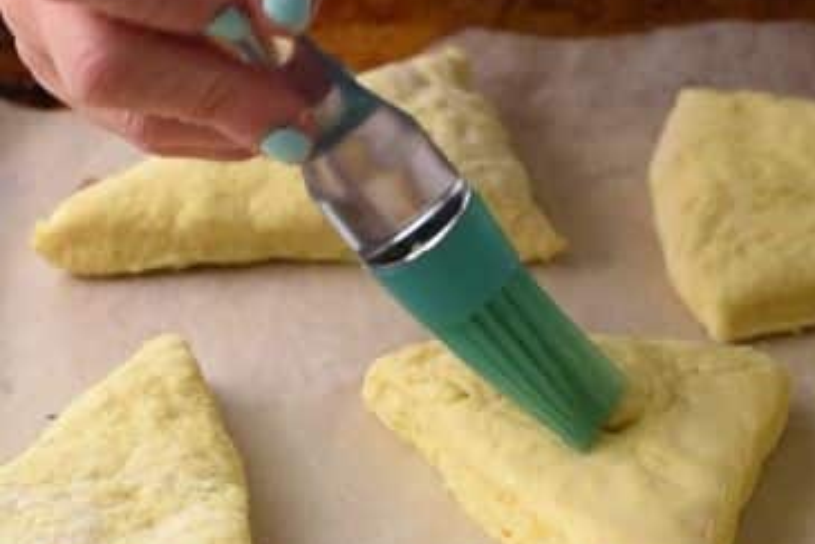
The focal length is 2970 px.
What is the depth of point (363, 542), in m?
0.603
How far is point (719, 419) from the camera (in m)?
0.605
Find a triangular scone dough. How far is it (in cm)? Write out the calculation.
Position in the image: (276, 193)
Edges: (34, 242), (509, 144)
Span in the image = sqrt((509 - 34)^2 + (242 - 144)^2) = 485 px
Actual span: about 10.8 cm
Distance = focal length * actual span / span in the image = 2970 * 10.8 / 485 = 66.1 cm
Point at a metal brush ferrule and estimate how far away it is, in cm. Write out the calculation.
Position in the image: (381, 177)
Edges: (332, 90), (422, 249)
Span in the image = sqrt((422 - 332)^2 + (249 - 90)^2) = 183 px
Actual span: about 3.3 cm
Distance = focal length * actual span / span in the image = 2970 * 3.3 / 183 = 53.6 cm
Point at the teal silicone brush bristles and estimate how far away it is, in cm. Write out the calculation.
Position in the image: (507, 325)
Edges: (428, 247), (603, 421)
Span in the image = sqrt((603 - 428)^2 + (421 - 247)^2) = 247 px
Actual span: about 4.7 cm
Distance = focal length * actual span / span in the image = 2970 * 4.7 / 247 = 56.5 cm
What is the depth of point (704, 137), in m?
0.675
